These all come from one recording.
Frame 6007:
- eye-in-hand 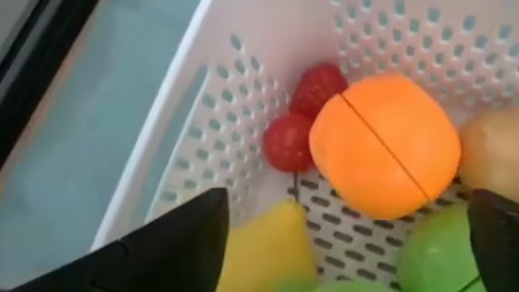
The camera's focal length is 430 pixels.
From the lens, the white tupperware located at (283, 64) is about 17 cm away.
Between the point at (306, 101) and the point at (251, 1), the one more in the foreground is the point at (251, 1).
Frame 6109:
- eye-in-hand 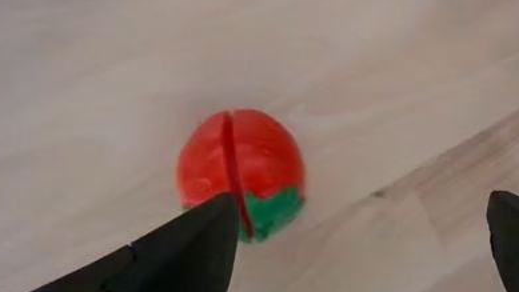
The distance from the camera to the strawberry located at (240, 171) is 14 cm.
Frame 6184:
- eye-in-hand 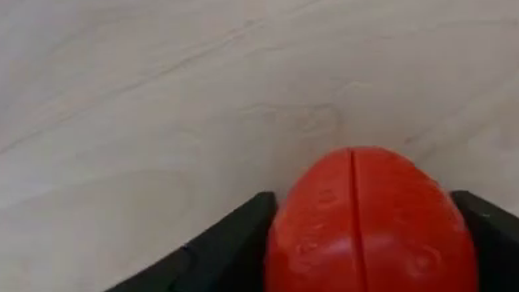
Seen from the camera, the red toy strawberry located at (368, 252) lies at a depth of 7 cm.
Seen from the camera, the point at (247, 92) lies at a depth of 11 cm.
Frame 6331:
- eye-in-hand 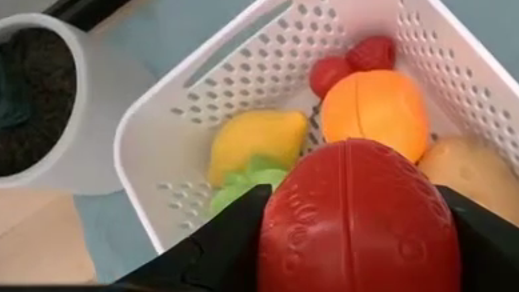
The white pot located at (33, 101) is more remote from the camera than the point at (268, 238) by 15 cm.
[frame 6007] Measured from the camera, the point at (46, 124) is 23 cm away.
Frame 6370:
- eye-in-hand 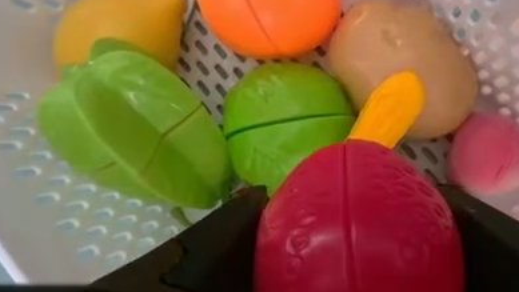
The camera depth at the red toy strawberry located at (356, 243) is 7 cm.
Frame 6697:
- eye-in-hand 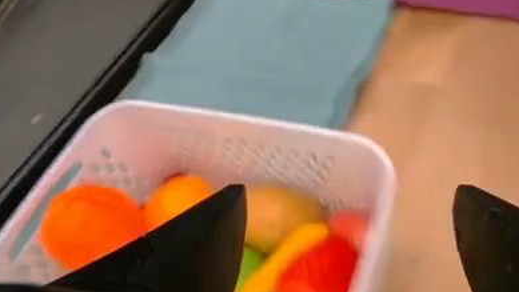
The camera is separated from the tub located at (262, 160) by 25 cm.
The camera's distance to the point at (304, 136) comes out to 21 cm.
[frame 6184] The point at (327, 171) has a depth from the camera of 9 cm.
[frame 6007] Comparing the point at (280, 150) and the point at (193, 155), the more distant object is the point at (280, 150).
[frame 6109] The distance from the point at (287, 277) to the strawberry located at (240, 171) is 6 cm.
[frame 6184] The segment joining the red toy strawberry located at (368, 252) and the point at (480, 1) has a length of 7 cm.
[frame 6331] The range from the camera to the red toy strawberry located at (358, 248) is 7 cm.
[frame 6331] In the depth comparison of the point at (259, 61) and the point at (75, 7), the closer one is the point at (259, 61).
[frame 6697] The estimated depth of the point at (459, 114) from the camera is 29 cm.
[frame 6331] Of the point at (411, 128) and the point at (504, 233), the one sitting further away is the point at (411, 128).
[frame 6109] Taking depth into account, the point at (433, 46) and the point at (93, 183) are 15 cm apart.
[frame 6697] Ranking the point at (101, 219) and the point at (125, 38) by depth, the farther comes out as the point at (125, 38).
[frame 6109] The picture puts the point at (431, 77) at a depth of 18 cm.
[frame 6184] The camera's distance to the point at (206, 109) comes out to 11 cm.
